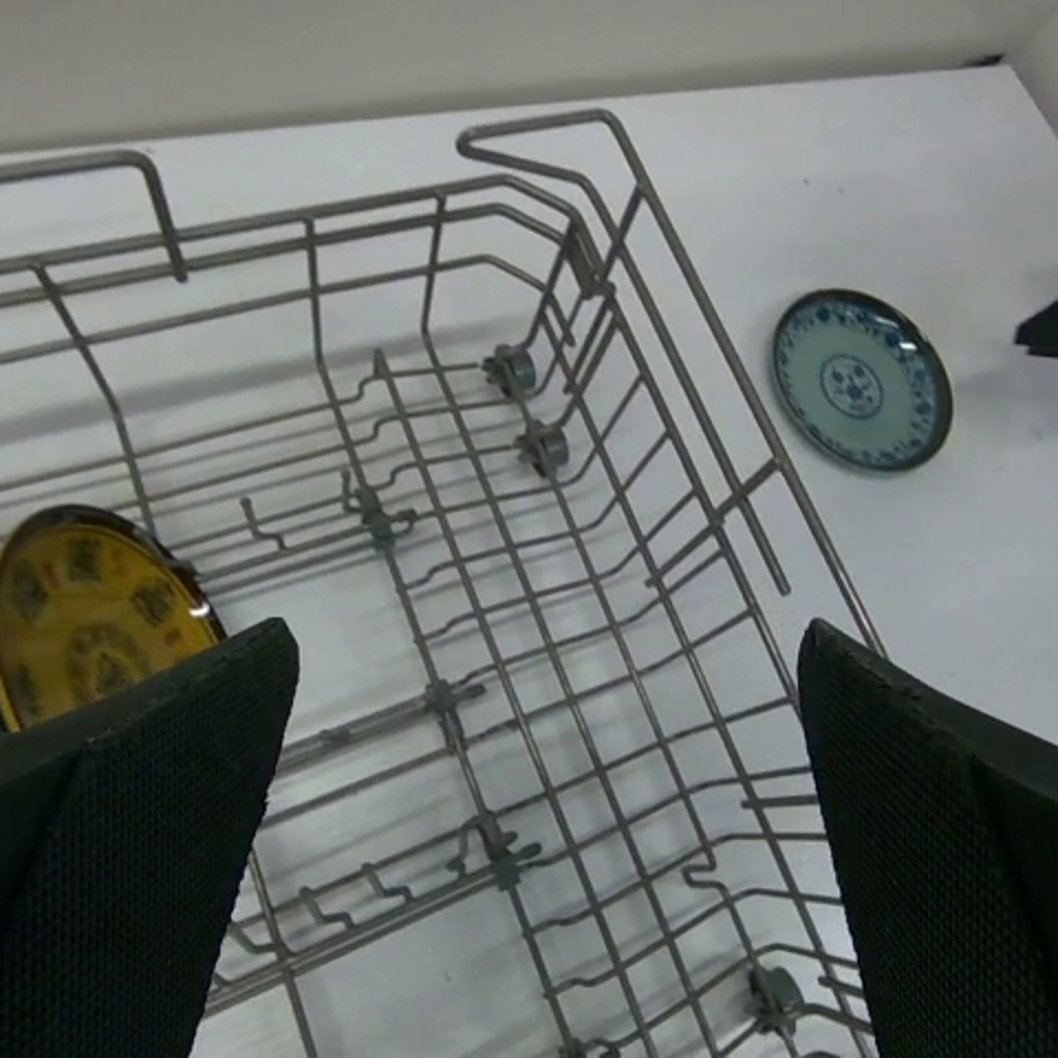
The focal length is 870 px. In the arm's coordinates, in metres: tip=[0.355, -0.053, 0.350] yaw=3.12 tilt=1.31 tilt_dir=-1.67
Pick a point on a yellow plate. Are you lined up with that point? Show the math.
Yellow plate: at (93, 607)
Spot straight below the gripper: (382, 820)
Offset right in the picture: about -0.134 m
Offset up in the picture: about 0.073 m
Picture right, in the arm's axes = (cos(yaw), sin(yaw)) = (cos(3.12), sin(3.12)) = (-1.000, 0.022)
Picture up, in the arm's axes = (-sin(yaw), cos(yaw)) = (-0.022, -1.000)
Move = offset right * picture right + offset up * picture up = -0.134 * (-1.000, 0.022) + 0.073 * (-0.022, -1.000) = (0.132, -0.076) m
New position = tip + move = (0.355, -0.053) + (0.132, -0.076) = (0.487, -0.129) m
Length of the move = sqrt(0.132^2 + (-0.076)^2) = 0.152 m
Lined up (within 0.02 m)? 0.152 >= 0.02, so no
